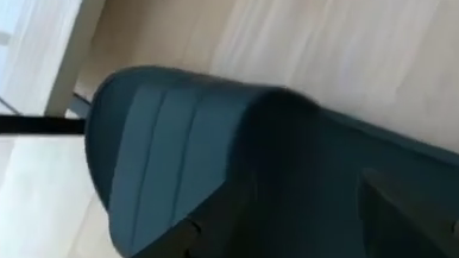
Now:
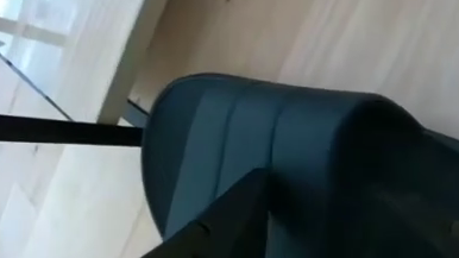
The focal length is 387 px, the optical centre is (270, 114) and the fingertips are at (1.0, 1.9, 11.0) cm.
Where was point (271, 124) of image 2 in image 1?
[191, 114]
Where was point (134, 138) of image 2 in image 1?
[78, 129]
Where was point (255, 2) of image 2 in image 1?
out of view
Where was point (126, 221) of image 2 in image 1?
[77, 213]
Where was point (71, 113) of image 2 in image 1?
[19, 108]
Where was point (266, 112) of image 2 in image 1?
[188, 103]
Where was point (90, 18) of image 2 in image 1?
[34, 16]
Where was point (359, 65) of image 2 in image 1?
[277, 53]
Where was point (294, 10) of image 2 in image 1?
[222, 4]
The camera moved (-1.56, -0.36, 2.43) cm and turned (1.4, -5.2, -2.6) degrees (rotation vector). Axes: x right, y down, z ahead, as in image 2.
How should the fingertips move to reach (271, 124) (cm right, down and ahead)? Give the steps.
Match in image 1: (191, 114)
Lens distortion: small
Without the rotation = (191, 114) rotated by (-1.4, 5.2, 2.6) degrees = (227, 121)
Disparity in x = 227 - 271 = -44 px
Pixels from centre = 227 - 270 = -43 px
Depth = (focal length * move right - pixels from centre * move ahead) / disparity = (387 * (-1.56) - (-43) * 2.43) / (-44) = (-603.72 - (-104.49)) / (-44) = -499.23 / (-44) = 11.3 cm
Right of the camera = (x - centre x) * depth / focal length = (271 - 270) * 11.3 / 387 = 0.0 cm
Down from the camera = (y - centre y) * depth / focal length = (124 - 114) * 11.3 / 387 = 0.3 cm
Offset = (right, down, depth) - fingertips = (0.0, 0.3, 11.3) - (1.0, 1.9, 11.0) = (-1.0, -1.6, 0.3) cm
Between the fingers? maybe
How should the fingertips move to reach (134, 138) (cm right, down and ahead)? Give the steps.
Match in image 1: (78, 129)
Lens distortion: small, but the parallax is too slight for a reliable depth
Depth: about 19.4 cm
Right of the camera = (x - centre x) * depth / focal length = (134 - 270) * 19.4 / 387 = -6.8 cm
Down from the camera = (y - centre y) * depth / focal length = (138 - 114) * 19.4 / 387 = 1.2 cm
Offset = (right, down, depth) - fingertips = (-6.8, 1.2, 19.4) - (1.0, 1.9, 11.0) = (-7.8, -0.7, 8.4) cm
Between the fingers? no
